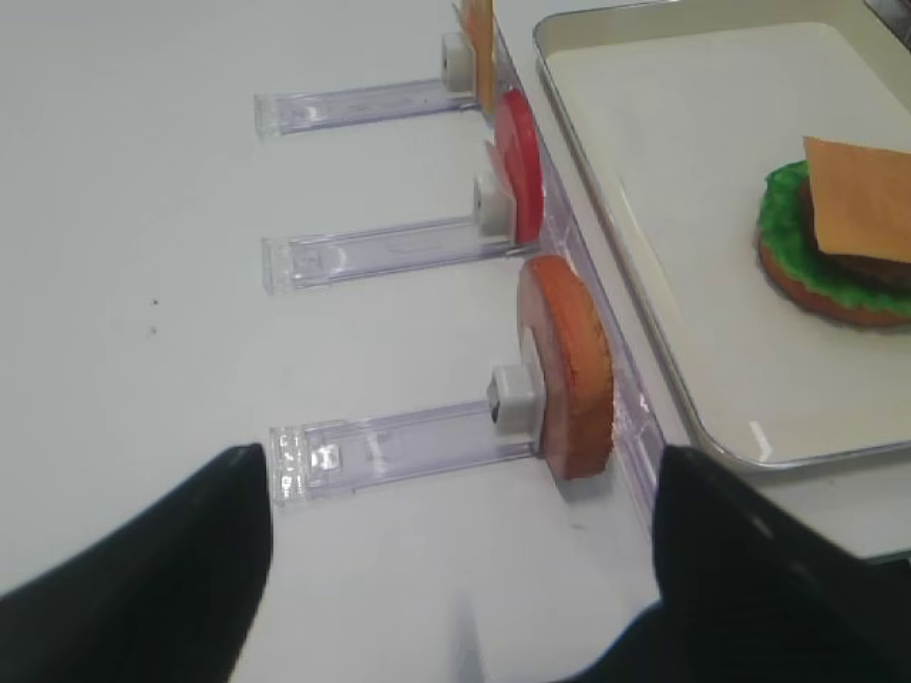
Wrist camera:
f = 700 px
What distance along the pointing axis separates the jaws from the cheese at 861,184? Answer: 27 cm.
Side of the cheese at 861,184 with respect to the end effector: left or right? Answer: Right.
